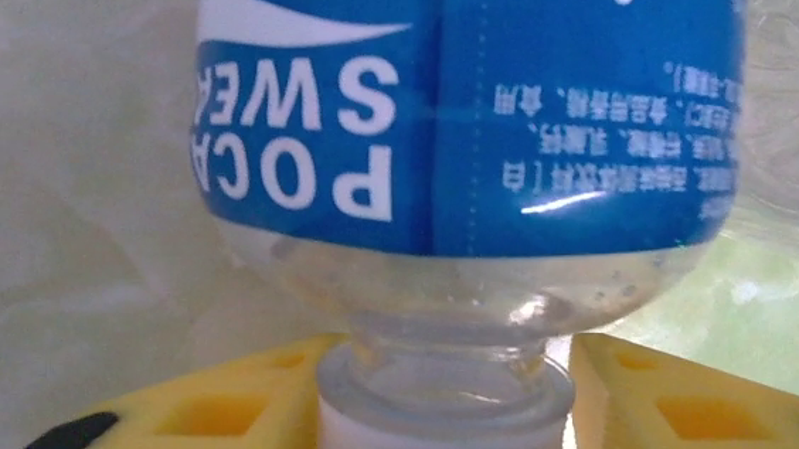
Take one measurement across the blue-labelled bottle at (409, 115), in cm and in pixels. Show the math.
True span ≈ 6.4 cm
Opposite edges: (194, 115), (738, 115)
Span in the image = 738 − 194 = 544 px
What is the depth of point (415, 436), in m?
0.063
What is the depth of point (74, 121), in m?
0.087
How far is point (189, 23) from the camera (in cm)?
9.2
